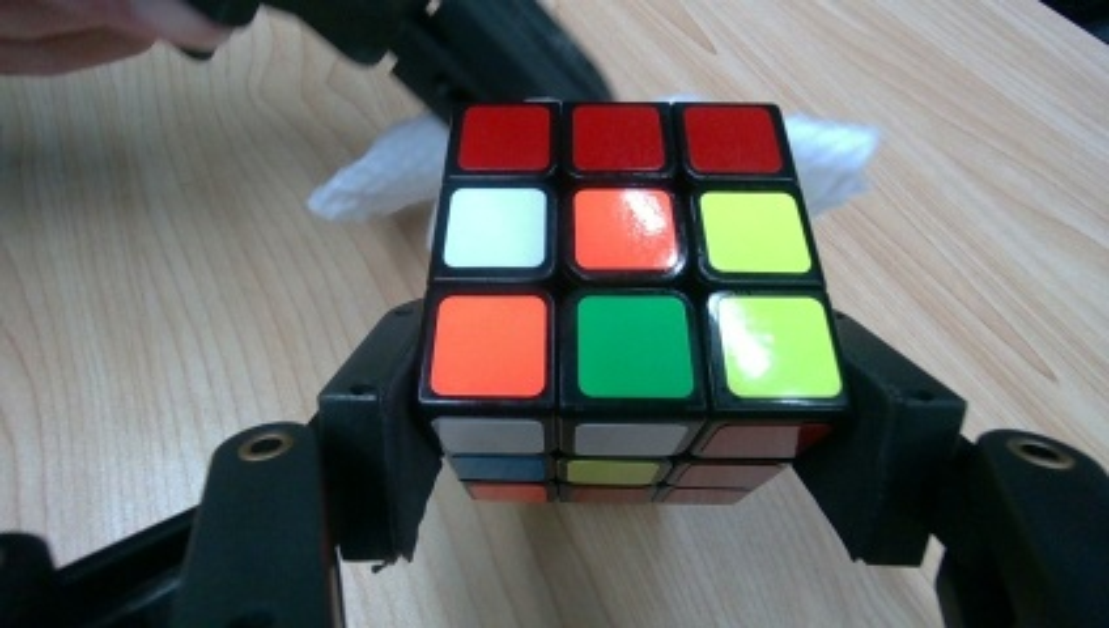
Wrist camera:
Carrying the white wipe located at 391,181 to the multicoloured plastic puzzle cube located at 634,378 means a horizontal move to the right in the frame.
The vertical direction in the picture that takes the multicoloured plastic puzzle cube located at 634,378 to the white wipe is up.
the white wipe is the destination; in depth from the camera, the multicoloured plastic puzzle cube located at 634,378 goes farther
